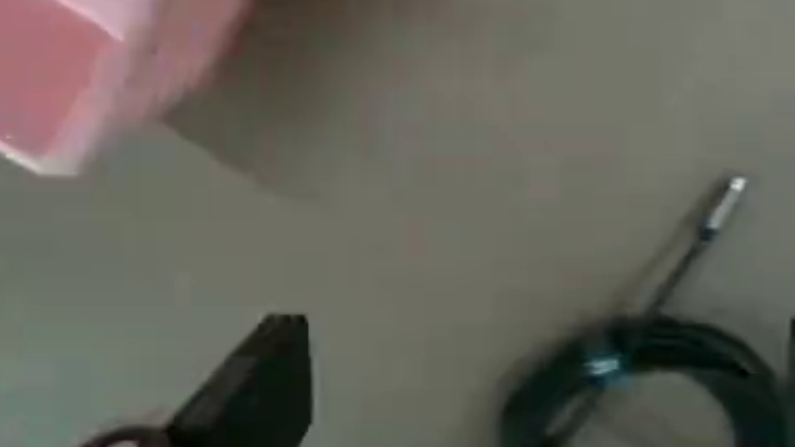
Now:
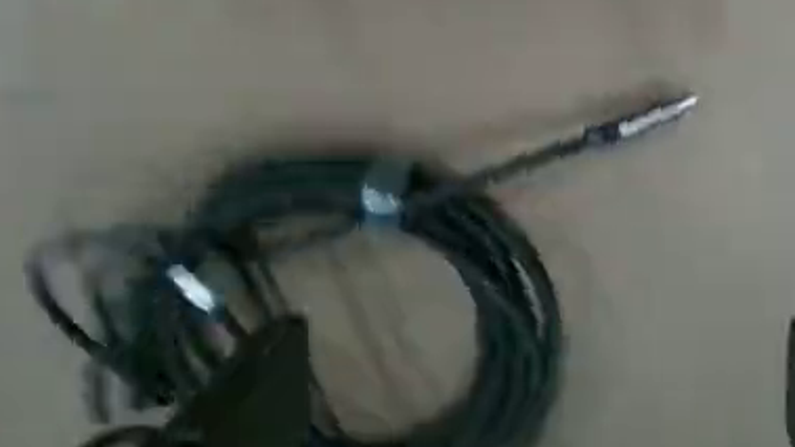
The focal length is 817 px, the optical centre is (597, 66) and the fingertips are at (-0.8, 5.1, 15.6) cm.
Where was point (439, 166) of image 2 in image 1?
[624, 318]
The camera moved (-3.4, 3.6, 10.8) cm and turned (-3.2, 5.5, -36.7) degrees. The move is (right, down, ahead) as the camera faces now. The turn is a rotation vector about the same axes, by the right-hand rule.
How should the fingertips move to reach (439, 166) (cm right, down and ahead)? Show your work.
In image 1: (624, 318)
Lens distortion: small
Without the rotation = (624, 318) rotated by (3.2, -5.5, 36.7) degrees = (410, 216)
Disparity in y = 216 - 166 = 50 px
Pixels from centre = 216 - 66 = 150 px
Depth = (focal length · move down - pixels from centre · move ahead) / disparity = (817 · 3.6 - 150 · 10.8) / 50 = (2941.2 - 1620) / 50 = 1321.2 / 50 = 26.4 cm
Right of the camera = (x - centre x) · depth / focal length = (439 - 597) · 26.4 / 817 = -5.1 cm
Down from the camera = (y - centre y) · depth / focal length = (166 - 66) · 26.4 / 817 = 3.2 cm
From the fingertips = (right, down, depth) - fingertips = (-5.1, 3.2, 26.4) - (-0.8, 5.1, 15.6) = (-4.3, -1.9, 10.8) cm
Would the fingertips close on that exact spot? no
